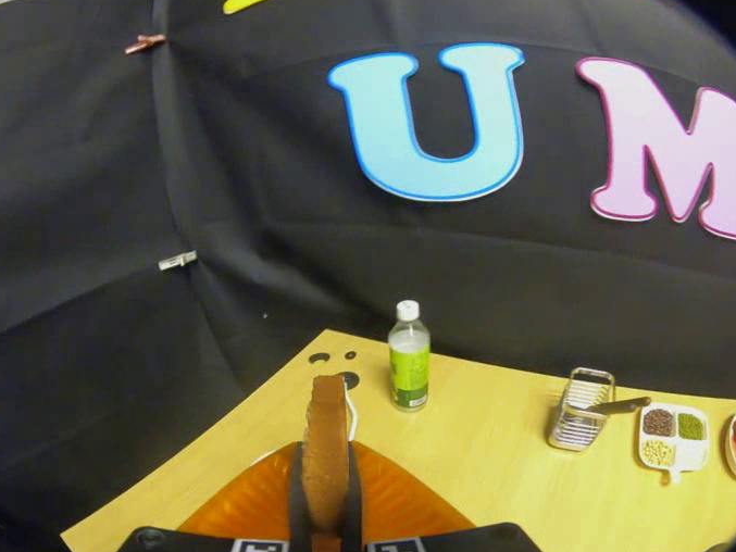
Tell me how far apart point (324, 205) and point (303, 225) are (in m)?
0.079

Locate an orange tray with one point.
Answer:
(407,504)

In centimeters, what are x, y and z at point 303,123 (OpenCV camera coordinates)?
(-12.0, -35.7, 65.3)

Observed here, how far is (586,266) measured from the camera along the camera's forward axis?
1.747 feet

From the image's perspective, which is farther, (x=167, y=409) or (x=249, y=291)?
(x=249, y=291)

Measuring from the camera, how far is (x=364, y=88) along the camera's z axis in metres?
0.569

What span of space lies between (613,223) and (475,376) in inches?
16.05

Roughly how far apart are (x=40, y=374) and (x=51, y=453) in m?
0.210

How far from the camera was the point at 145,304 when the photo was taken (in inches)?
26.81

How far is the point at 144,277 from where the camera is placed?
68.4 cm

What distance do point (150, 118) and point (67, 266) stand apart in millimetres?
455

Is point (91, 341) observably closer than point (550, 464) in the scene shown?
No

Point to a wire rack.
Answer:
(574, 408)

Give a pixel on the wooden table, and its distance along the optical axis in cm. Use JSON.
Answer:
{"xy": [494, 466], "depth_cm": 42.0}

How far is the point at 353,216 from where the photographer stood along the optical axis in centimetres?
70.4

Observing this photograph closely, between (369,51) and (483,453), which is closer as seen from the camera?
(483,453)

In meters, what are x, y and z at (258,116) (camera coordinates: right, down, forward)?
(-0.228, -0.408, 0.686)

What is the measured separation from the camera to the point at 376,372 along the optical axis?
68.1 centimetres

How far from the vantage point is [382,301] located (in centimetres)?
76.2

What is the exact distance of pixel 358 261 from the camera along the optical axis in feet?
2.447

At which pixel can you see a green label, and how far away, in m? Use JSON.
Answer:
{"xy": [408, 363], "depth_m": 0.516}
